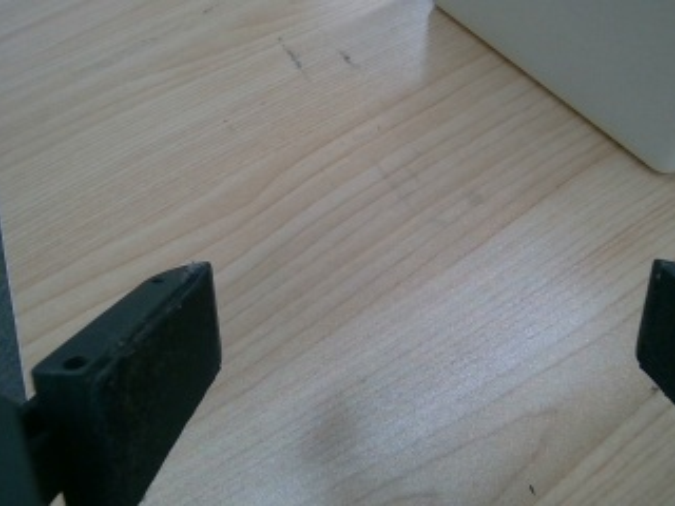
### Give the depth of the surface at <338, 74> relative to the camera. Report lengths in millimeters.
About 212mm from the camera.

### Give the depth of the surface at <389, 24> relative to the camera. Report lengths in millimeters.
About 222mm from the camera.

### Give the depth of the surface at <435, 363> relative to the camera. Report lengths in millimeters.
About 136mm from the camera.

